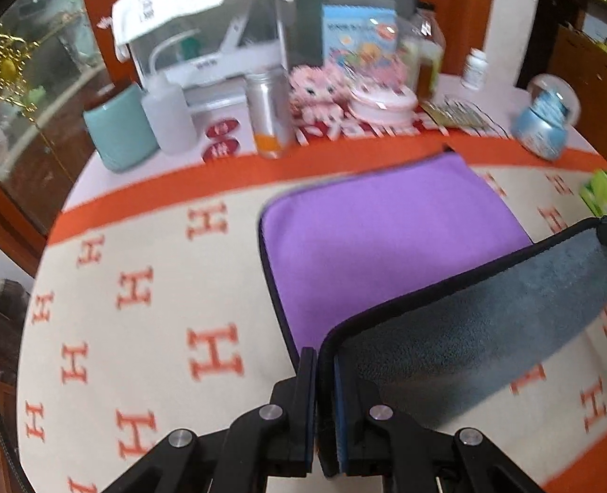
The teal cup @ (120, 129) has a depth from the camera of 346 mm.
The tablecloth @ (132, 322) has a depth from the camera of 244 mm.
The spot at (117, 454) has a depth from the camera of 167 mm.
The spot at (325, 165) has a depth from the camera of 351 mm.
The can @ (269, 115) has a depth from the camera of 324 mm.
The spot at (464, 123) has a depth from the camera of 416 mm.
